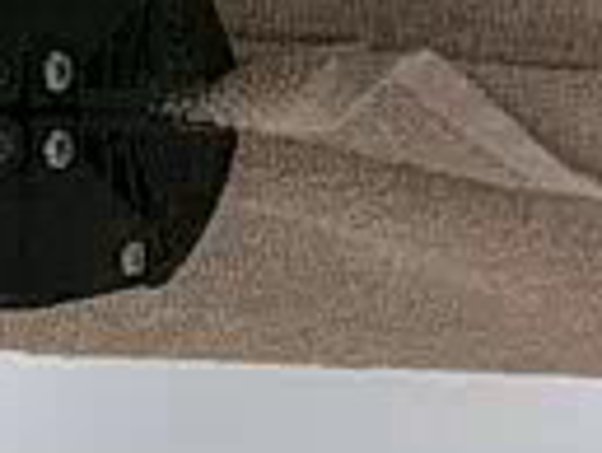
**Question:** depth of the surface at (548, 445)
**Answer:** About 31.9 cm from the camera.

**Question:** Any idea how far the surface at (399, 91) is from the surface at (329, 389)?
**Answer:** I'd say 10.2 cm.

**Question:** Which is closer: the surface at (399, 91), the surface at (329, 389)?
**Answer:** The surface at (399, 91), it seems.

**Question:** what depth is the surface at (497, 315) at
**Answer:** Estimated at 27.9 cm.

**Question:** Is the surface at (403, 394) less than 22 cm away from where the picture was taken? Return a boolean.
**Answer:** False

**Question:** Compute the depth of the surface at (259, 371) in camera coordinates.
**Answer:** 28.7 cm, roughly.

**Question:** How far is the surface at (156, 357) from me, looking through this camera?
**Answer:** 28.3 cm, roughly.

